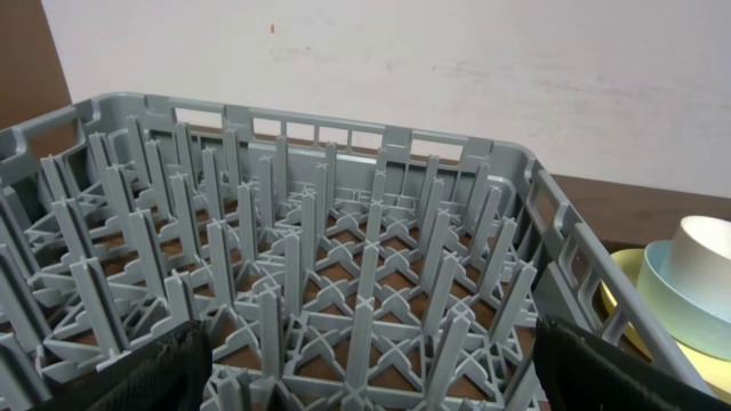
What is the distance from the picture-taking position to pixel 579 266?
296 mm

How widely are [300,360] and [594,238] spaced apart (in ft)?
0.748

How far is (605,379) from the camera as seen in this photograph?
6.8cm

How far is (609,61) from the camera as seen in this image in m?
0.522

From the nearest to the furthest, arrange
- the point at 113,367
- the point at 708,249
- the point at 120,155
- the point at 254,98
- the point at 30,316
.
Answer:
1. the point at 113,367
2. the point at 30,316
3. the point at 708,249
4. the point at 120,155
5. the point at 254,98

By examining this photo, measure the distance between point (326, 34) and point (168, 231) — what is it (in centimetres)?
35.6

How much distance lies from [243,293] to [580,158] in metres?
0.552

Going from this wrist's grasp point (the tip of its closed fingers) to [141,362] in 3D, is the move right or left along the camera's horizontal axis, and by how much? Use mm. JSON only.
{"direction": "left", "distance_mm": 42}

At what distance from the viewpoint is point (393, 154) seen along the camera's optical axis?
1.432 feet

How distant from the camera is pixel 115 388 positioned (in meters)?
0.062

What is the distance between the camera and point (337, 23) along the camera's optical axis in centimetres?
53.2

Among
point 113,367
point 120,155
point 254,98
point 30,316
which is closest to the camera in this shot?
point 113,367

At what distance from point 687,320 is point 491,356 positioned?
17.5 cm

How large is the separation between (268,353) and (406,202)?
0.266 m

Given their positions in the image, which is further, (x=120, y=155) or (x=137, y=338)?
(x=120, y=155)

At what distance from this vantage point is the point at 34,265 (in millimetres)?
295

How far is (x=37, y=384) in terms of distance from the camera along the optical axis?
0.188 metres

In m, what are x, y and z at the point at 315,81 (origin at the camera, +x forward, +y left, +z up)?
(0.572, 0.081, 0.192)

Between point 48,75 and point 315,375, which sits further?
point 48,75

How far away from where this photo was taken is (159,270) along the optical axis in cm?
27.4

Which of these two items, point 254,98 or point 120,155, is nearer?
point 120,155

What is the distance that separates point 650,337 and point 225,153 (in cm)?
42.2

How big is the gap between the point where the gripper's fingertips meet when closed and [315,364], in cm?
18.4

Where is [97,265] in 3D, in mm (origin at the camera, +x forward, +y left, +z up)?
(213, 157, -34)

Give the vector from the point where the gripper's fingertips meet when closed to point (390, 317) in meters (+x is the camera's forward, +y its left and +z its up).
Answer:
(0.205, -0.019, -0.057)

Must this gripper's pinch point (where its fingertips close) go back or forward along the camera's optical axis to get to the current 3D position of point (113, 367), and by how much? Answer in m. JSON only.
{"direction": "back", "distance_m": 0.028}

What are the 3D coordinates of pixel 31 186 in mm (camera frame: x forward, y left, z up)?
(340, 312, 18)
